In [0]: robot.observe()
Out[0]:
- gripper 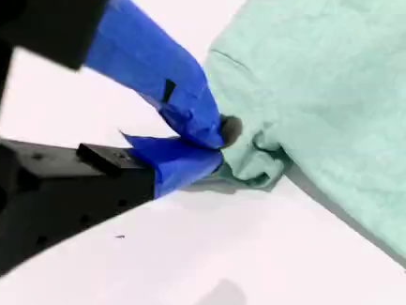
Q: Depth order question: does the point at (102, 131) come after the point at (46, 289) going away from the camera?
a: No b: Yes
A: b
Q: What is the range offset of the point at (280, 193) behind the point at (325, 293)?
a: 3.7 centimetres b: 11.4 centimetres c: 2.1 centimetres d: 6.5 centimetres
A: a
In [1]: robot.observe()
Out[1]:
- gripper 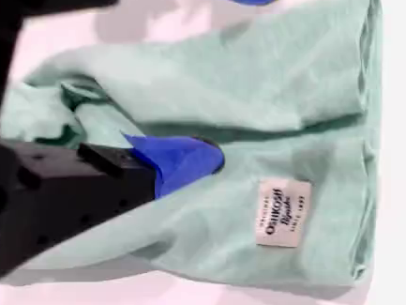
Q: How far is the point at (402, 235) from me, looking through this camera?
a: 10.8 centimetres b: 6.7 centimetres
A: a
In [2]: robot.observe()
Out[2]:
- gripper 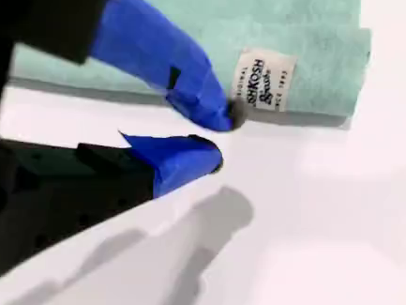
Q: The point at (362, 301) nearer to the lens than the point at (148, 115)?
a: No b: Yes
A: b
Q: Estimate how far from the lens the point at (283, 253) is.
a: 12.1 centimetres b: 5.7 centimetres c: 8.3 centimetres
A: a
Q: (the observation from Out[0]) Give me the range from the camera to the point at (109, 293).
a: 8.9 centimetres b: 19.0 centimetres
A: b
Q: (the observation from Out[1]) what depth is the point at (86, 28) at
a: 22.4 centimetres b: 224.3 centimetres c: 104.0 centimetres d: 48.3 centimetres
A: a
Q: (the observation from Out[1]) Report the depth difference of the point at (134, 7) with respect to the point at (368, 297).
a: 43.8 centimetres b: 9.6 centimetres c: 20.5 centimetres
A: b
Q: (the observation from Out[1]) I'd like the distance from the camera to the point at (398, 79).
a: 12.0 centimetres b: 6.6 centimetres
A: a
